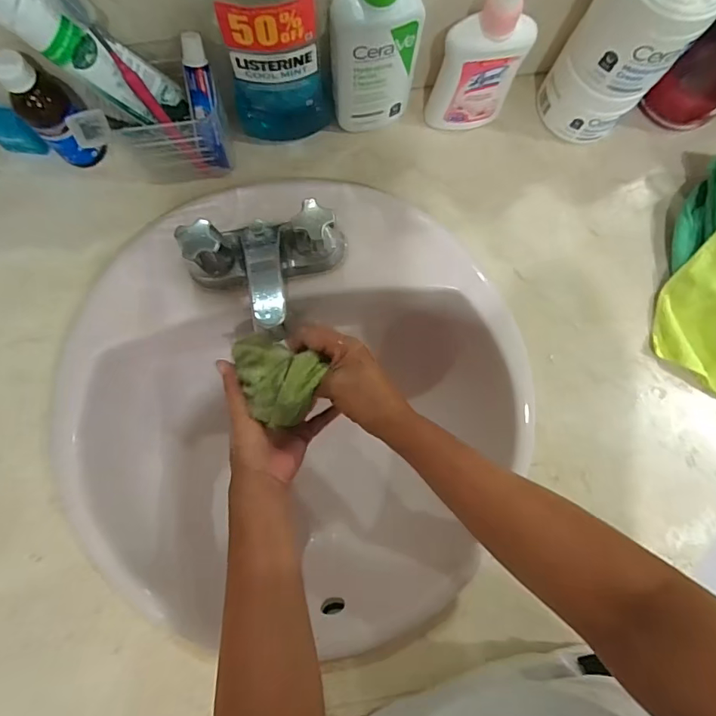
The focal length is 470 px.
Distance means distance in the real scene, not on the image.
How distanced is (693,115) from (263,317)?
0.508 meters

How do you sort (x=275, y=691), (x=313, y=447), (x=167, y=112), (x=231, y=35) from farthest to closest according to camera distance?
(x=313, y=447)
(x=167, y=112)
(x=231, y=35)
(x=275, y=691)

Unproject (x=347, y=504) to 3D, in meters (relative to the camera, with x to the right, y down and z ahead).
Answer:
(-0.013, 0.175, 0.558)

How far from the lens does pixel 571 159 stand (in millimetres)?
513

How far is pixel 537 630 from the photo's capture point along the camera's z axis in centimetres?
44.1

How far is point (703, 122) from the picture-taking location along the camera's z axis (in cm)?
52.5

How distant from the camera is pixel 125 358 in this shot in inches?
18.97

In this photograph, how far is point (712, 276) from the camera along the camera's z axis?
0.466 metres

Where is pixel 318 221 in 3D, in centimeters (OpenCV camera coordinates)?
(-3.4, -11.6, 39.7)

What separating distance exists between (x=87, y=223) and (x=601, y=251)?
54.0 cm

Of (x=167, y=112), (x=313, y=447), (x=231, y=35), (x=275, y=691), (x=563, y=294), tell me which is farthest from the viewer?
(x=313, y=447)

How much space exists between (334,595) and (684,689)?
1.025 ft

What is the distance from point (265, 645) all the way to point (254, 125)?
47.8 cm

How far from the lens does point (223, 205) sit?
469 millimetres

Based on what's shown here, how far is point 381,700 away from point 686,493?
36.3 cm

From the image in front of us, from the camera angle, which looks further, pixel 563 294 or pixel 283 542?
pixel 563 294

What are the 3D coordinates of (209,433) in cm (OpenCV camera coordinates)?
(-18.3, 9.3, 57.4)

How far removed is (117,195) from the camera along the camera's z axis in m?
0.473

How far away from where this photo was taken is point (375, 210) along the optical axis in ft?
1.555

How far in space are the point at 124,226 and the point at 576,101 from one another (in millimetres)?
480

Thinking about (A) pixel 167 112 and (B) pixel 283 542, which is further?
(A) pixel 167 112

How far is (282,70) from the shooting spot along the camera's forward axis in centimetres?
40.9

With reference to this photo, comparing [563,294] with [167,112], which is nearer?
[167,112]
